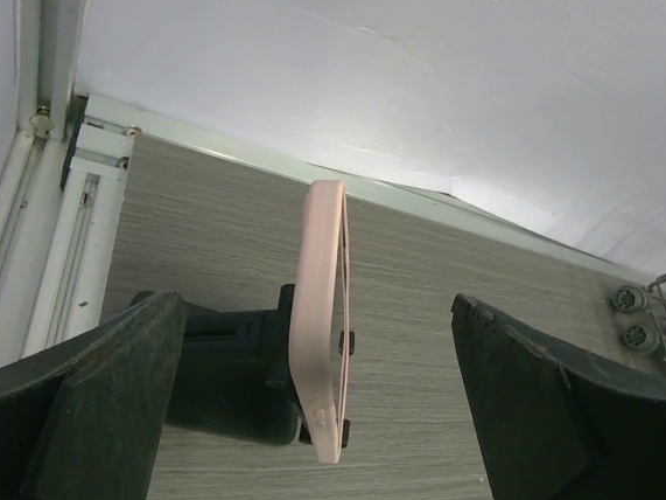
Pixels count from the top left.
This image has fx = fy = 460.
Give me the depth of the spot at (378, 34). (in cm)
32.9 cm
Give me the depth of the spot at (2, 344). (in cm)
25.8 cm
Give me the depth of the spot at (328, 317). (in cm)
13.1 cm
